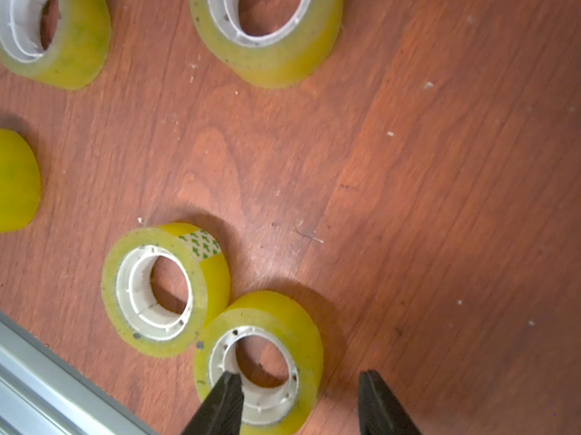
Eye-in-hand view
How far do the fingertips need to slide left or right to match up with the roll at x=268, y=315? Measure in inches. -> Looks like 0.5 in to the left.
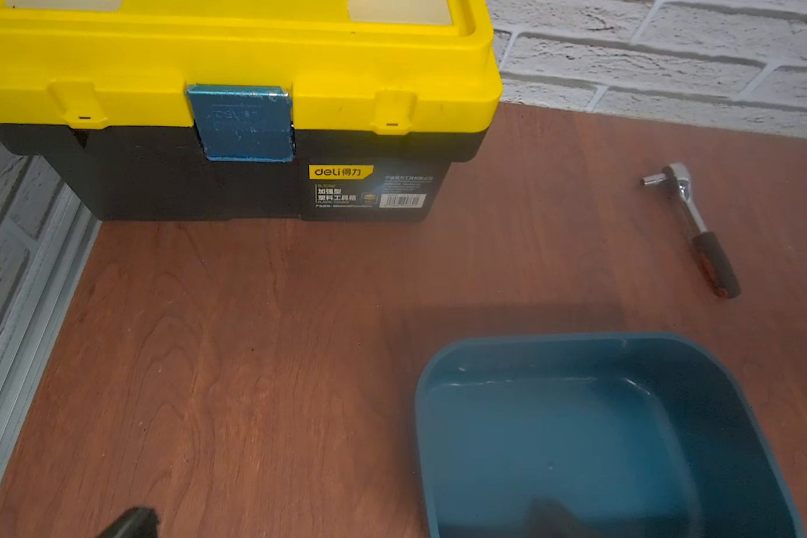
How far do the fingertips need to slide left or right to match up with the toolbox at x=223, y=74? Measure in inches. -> Looks like 3.1 in to the left.
